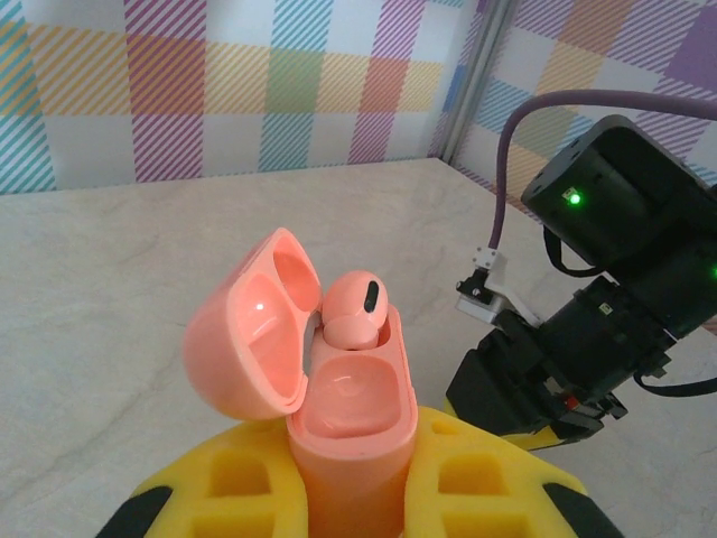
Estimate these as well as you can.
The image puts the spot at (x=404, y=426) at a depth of 0.07 meters.
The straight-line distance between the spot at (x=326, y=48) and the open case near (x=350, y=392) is 0.64 meters.
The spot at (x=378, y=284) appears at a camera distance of 0.10 meters.
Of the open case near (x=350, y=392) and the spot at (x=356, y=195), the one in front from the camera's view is the open case near (x=350, y=392).
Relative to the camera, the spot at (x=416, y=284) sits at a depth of 0.51 meters.
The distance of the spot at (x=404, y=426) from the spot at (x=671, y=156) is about 0.25 meters.
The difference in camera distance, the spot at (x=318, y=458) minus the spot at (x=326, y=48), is -0.56 meters.
